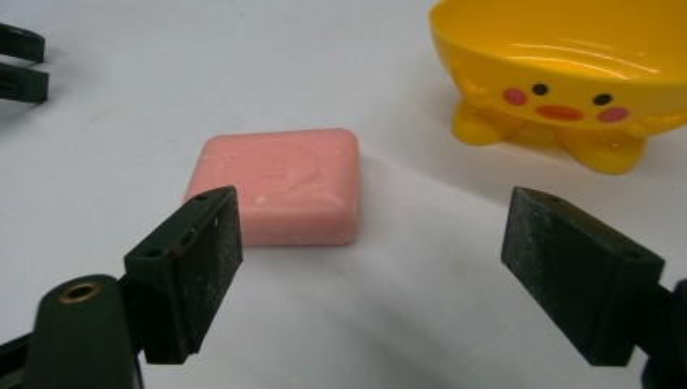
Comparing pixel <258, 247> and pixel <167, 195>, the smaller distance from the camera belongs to pixel <258, 247>.
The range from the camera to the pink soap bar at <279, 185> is 148 millimetres.
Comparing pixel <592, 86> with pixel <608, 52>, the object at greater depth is pixel <608, 52>.
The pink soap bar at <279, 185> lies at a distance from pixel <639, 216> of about 156 millimetres.
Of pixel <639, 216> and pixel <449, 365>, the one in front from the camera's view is pixel <449, 365>.
